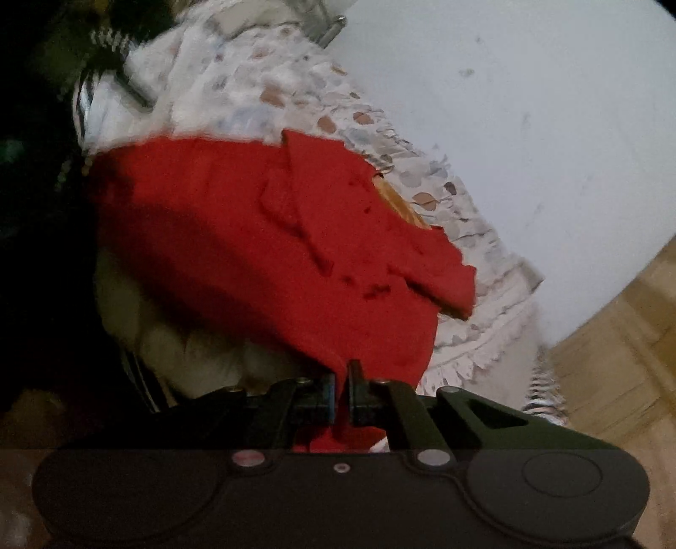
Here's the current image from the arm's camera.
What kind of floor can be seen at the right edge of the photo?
The floor at the right edge looks like brown wood.
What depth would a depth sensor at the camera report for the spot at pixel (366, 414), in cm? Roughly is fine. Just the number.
9
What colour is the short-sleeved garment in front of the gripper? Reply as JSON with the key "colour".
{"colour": "red"}
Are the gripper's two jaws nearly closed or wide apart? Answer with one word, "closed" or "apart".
closed
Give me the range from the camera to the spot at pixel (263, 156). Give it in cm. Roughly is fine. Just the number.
41
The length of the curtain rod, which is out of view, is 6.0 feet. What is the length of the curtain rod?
The curtain rod is 6.0 feet long.
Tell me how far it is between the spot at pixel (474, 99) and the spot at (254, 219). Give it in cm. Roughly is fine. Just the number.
161
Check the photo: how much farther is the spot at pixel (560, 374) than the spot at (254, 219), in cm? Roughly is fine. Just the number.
80
